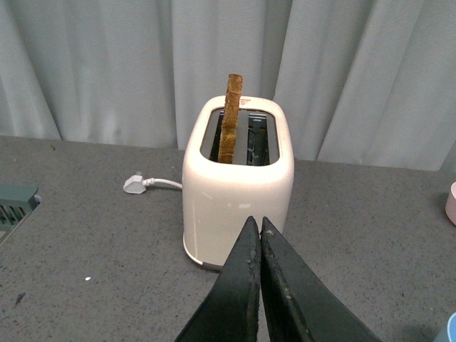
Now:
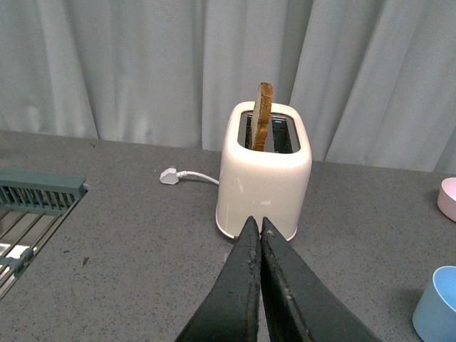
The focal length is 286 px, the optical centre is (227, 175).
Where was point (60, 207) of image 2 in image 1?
[12, 221]
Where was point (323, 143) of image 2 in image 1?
[314, 140]
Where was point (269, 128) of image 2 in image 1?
[241, 132]
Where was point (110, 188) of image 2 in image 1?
[65, 200]
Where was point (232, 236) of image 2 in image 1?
[201, 262]
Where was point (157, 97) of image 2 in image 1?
[123, 92]
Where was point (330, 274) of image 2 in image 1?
hidden
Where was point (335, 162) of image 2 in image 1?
[329, 161]
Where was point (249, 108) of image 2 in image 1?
[221, 105]
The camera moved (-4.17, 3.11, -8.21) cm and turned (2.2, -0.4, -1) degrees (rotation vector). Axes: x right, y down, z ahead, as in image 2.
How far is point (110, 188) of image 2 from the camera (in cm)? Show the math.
Match in image 1: (65, 200)
Lens distortion: small
Corrected for the turn = (65, 200) rotated by (-2.2, 0.4, 1) degrees = (66, 208)
Disparity in x = 66 - 110 = -44 px
Pixels from centre = 66 - 227 = -161 px
Depth = (focal length * move right - pixels from centre * move ahead) / disparity = (286 * (-4.17) - (-161) * (-8.21)) / (-44) = (-1192.62 - 1321.81) / (-44) = -2514.43 / (-44) = 57.1 cm
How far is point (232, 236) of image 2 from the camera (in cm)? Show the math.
Match in image 1: (201, 262)
Lens distortion: small
Corrected for the turn = (201, 262) rotated by (-2.2, 0.4, 1) degrees = (201, 274)
Disparity in y = 274 - 236 = 38 px
Pixels from centre = 274 - 175 = 99 px
Depth = (focal length * move down - pixels from centre * move ahead) / disparity = (286 * 3.11 - 99 * (-8.21)) / 38 = (889.46 - (-812.79)) / 38 = 1702.25 / 38 = 44.8 cm
